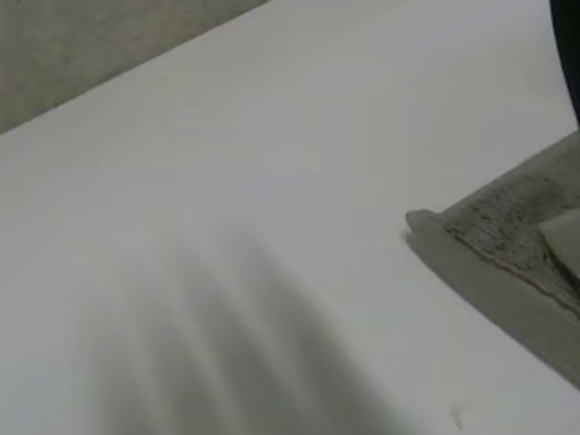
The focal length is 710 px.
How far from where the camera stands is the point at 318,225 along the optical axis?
0.343 meters

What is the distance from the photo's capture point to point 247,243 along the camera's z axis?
1.163 feet

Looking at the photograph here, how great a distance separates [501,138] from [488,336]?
0.130 meters

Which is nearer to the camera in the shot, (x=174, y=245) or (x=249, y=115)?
(x=174, y=245)

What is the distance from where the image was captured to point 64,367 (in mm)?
327

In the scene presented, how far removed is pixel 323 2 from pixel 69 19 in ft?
0.742

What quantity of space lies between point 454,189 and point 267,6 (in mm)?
407

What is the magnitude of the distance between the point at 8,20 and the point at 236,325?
0.431 meters

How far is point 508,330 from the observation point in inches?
9.75

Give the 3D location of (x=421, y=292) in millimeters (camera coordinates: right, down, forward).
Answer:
(51, 29, 279)

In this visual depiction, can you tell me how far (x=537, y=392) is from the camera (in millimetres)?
223

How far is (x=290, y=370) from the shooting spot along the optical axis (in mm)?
272

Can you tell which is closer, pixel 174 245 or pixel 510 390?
pixel 510 390

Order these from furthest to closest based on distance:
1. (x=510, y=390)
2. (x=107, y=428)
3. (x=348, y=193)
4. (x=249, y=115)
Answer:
1. (x=249, y=115)
2. (x=348, y=193)
3. (x=107, y=428)
4. (x=510, y=390)

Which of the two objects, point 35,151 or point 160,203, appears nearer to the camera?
point 160,203

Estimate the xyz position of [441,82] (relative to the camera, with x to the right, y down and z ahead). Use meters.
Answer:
(0.090, -0.080, 0.419)

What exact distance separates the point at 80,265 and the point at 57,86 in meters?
0.305

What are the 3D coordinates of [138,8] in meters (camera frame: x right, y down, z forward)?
(-0.139, -0.192, 0.645)

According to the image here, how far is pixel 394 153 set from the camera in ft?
1.222

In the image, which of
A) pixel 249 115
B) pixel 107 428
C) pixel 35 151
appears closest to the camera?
pixel 107 428

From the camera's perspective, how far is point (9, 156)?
1.906 feet

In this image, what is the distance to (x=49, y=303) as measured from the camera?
1.231 ft

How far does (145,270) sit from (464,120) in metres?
0.184
